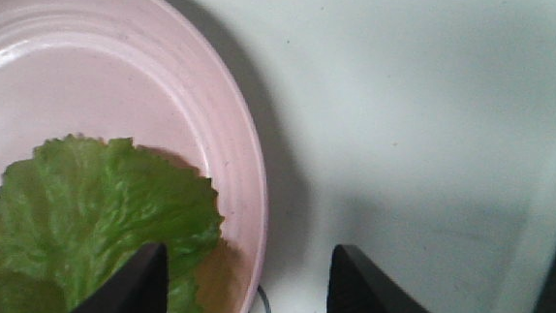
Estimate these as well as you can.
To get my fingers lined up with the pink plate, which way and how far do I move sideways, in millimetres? The side-to-side move that centers the gripper on the pink plate is 88 mm left.
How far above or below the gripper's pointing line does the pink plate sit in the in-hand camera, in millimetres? The TCP, moving up or down in the tool frame to center on the pink plate, needs to go 39 mm up.
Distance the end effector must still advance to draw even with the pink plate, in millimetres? Along where the gripper points, the separation between its tips and the pink plate is 127 mm.
